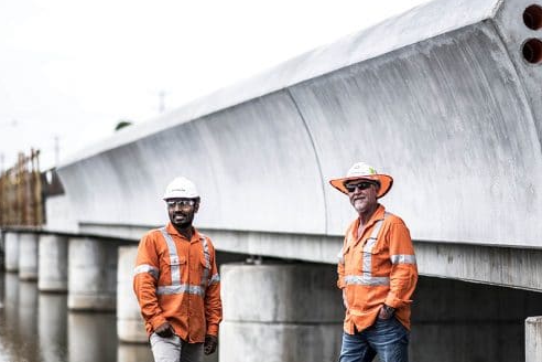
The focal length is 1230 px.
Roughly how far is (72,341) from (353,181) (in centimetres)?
1497

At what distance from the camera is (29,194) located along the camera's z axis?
41700 millimetres

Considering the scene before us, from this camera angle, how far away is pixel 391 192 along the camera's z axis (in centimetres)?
1075

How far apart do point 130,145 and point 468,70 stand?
12.3m

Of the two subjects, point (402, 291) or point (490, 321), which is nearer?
point (402, 291)

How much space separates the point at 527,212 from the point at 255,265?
6215mm

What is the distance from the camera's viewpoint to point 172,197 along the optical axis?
8.30 metres

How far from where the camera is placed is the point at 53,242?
3709cm

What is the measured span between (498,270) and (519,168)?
40.1 inches

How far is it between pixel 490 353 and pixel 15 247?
129 feet

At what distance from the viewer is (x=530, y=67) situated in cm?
770

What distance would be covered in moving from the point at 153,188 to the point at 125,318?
3.04 metres

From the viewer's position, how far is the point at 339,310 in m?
13.6

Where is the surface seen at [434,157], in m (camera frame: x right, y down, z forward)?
(1.29, -0.19, 9.68)

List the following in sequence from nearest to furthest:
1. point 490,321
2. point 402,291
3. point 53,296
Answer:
1. point 402,291
2. point 490,321
3. point 53,296

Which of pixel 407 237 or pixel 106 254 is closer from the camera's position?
pixel 407 237

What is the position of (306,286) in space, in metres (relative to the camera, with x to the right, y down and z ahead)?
(0.39, 1.16, 13.60)

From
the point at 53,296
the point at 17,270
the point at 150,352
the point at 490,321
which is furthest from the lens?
the point at 17,270

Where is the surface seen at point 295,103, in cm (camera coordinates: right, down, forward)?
(24, -76, 1210)

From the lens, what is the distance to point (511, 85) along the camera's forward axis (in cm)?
788

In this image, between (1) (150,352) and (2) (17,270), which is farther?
(2) (17,270)

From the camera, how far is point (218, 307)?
864cm

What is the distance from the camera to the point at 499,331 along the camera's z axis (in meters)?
13.6
